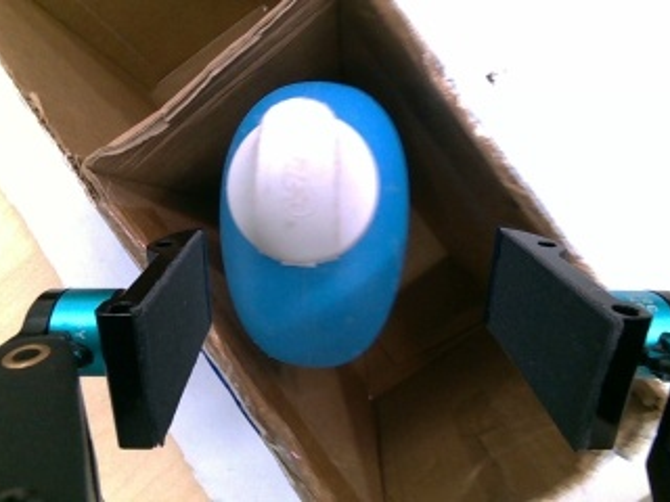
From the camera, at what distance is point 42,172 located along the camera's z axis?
31.1 centimetres

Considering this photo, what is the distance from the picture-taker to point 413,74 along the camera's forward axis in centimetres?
13.5

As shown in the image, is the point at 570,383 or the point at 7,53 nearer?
the point at 570,383

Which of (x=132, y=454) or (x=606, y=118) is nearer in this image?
(x=606, y=118)

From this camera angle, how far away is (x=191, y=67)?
11.11 inches

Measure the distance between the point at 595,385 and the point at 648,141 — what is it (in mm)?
267

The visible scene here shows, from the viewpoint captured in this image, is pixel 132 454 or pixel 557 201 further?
pixel 132 454

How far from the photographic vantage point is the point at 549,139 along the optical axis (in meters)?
0.282

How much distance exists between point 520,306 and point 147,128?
108 mm

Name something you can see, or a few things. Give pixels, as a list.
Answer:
- bottle [317,262]

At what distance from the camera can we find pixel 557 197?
0.922 feet

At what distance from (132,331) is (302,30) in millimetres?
106

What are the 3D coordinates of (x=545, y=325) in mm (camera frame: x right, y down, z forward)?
(39, 14, 87)

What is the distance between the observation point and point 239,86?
14.0 centimetres

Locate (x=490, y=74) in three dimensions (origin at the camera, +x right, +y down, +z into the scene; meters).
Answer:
(0.096, -0.109, 0.285)

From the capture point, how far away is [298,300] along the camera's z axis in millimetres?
126

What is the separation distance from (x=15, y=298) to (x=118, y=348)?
0.322 m

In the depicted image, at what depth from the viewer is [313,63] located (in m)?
0.162
